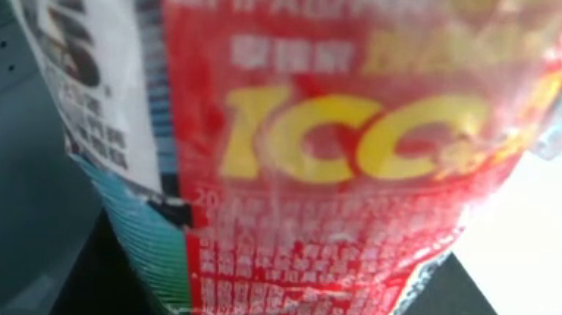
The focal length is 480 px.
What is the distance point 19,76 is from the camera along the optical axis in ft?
1.177

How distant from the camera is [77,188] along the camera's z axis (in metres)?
0.320

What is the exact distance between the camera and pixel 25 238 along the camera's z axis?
0.289 metres

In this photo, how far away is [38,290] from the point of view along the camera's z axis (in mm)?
271

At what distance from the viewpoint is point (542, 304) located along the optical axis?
51.5 cm

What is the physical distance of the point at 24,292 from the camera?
26.8cm

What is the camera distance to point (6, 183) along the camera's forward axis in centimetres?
30.9

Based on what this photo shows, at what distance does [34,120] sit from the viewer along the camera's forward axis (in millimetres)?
345

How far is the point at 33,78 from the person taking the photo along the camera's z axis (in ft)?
1.201
